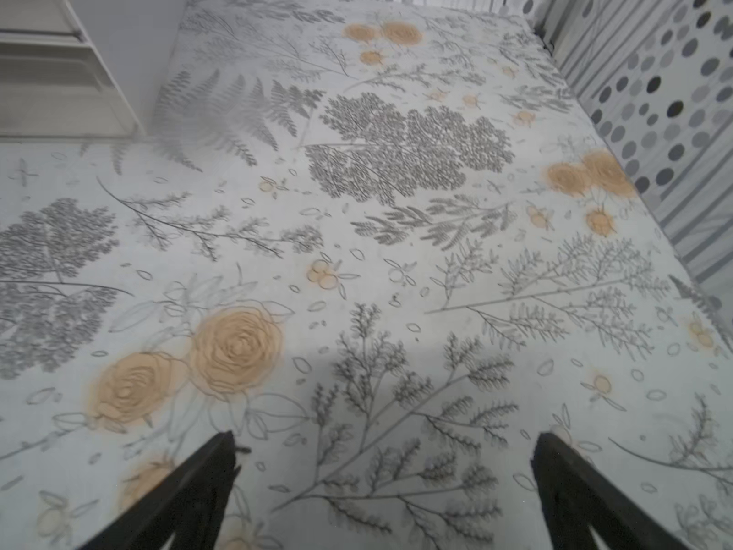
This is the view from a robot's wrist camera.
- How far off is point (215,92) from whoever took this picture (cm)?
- Approx. 22.7 cm
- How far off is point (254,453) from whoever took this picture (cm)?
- Approx. 12.5 cm
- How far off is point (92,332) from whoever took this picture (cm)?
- Approx. 14.4 cm
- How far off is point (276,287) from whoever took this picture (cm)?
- Approx. 16.0 cm
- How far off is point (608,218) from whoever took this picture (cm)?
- Approx. 20.3 cm
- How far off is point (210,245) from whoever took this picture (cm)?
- Approx. 16.8 cm
